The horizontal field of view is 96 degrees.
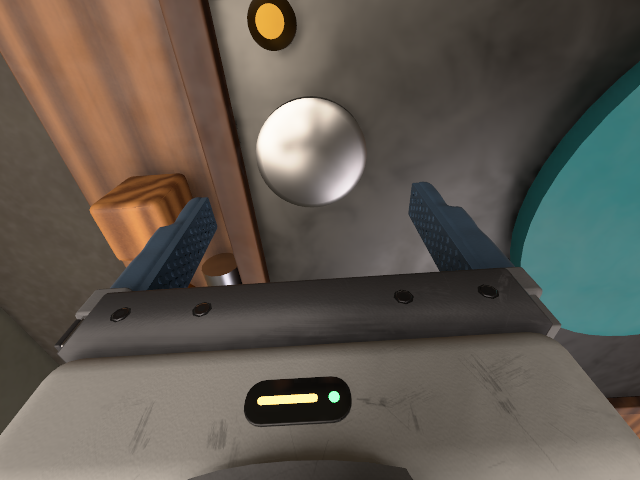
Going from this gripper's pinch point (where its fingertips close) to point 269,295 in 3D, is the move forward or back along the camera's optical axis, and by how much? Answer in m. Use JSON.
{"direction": "back", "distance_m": 0.088}

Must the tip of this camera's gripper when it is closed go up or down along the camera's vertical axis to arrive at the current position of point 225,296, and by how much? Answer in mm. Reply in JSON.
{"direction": "down", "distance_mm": 34}

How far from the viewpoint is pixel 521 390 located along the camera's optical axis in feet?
0.166

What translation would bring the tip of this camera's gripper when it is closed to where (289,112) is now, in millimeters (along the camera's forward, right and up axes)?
(41, -16, 70)

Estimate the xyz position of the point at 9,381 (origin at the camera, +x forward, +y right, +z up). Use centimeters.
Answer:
(149.9, -161.3, -73.5)

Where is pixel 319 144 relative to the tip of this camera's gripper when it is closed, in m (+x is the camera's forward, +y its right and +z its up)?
(0.054, 0.005, 0.052)

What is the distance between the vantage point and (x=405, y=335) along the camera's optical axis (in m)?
0.063

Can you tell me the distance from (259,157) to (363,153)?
80 mm

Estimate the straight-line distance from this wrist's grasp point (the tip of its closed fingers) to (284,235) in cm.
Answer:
11.7

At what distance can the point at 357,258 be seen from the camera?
0.962ft

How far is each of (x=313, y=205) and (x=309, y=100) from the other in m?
0.082

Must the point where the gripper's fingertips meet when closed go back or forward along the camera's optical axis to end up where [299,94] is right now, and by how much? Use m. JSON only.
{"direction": "forward", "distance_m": 0.044}

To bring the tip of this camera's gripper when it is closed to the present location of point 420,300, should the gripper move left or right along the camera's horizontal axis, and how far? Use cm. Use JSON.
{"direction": "right", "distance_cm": 3.0}

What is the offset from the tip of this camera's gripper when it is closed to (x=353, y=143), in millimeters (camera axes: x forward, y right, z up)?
(54, 30, 53)

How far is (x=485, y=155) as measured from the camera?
0.235 m

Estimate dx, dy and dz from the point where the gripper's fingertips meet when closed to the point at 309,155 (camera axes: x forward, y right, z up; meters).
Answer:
(0.059, -0.003, 0.045)

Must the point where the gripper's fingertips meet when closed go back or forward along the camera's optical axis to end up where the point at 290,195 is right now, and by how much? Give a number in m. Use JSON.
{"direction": "forward", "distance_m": 0.077}

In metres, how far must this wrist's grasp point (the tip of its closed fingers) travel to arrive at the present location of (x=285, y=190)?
0.081

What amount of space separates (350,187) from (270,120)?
0.080m

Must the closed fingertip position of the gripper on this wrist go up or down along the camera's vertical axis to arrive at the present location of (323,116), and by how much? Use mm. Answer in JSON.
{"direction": "up", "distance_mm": 69}
